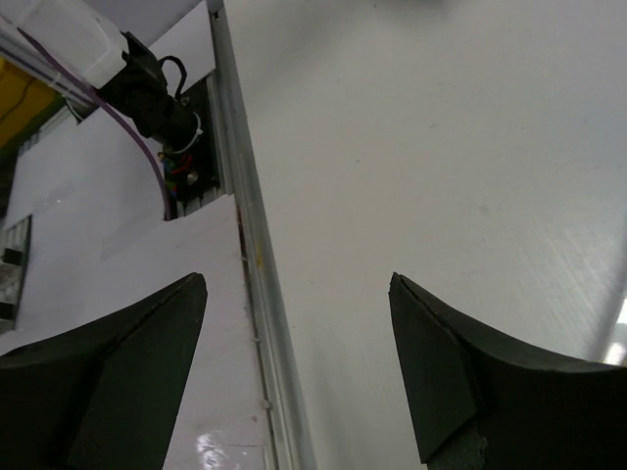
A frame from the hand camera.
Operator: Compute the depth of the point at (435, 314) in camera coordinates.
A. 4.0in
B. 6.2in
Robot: A. 4.0in
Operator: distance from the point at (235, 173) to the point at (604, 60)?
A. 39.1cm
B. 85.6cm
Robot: A. 39.1cm
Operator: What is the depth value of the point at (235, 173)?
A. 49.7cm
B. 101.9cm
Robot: A. 49.7cm
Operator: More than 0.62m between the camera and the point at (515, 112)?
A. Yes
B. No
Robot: B. No
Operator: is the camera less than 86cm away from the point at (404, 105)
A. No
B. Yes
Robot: B. Yes
